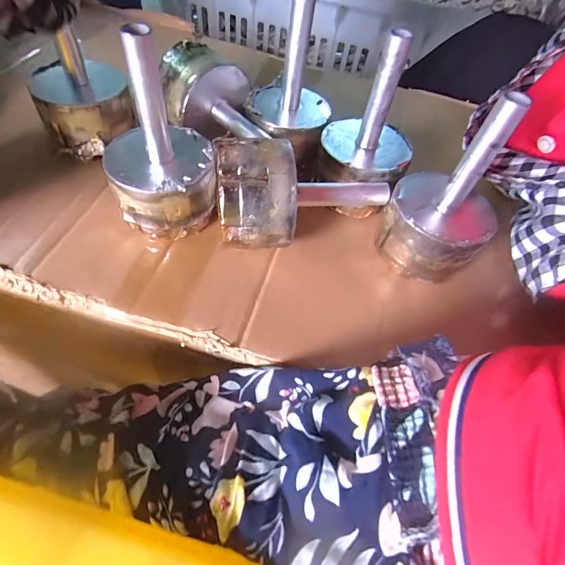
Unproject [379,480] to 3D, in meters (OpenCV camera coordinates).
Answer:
(0.036, 0.073, 0.133)

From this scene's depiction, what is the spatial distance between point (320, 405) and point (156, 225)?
13.9 centimetres

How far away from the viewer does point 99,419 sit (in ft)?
0.624

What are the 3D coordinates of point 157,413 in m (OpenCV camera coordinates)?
(-0.067, 0.070, 0.192)

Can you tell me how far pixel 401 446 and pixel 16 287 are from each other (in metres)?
0.214

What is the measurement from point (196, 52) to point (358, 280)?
0.187 m

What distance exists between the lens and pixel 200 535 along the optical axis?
0.147 meters

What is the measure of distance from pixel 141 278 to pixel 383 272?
15.0 centimetres

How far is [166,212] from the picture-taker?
206mm

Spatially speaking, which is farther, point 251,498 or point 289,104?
point 289,104

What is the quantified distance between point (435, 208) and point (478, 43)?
32.1 cm

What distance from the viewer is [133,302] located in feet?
0.653

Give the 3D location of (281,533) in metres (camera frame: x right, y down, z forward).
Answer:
(-0.001, 0.096, 0.136)

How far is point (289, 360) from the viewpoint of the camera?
0.625 ft

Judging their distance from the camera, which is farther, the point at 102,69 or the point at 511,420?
the point at 102,69

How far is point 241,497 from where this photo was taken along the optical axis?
0.469 ft

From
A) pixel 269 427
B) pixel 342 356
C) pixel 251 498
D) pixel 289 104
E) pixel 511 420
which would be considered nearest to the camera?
pixel 511 420

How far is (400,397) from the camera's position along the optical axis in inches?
5.76

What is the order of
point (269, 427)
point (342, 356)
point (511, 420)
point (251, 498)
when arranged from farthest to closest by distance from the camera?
point (342, 356) → point (269, 427) → point (251, 498) → point (511, 420)

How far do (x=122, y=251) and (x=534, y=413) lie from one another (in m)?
0.217

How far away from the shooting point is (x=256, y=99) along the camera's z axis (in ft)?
0.848

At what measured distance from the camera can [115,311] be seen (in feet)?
0.645
